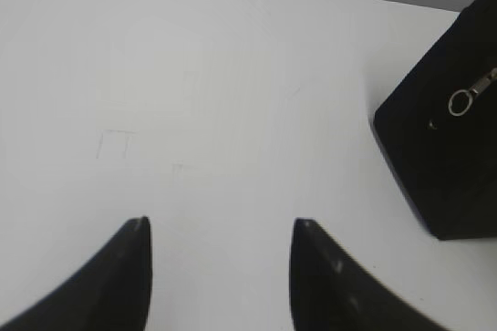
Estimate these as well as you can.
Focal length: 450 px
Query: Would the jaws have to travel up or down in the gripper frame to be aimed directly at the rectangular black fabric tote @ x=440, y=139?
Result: Down.
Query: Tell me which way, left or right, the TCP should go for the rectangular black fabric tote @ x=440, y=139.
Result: Right.
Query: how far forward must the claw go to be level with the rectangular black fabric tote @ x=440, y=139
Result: 24.7 cm.
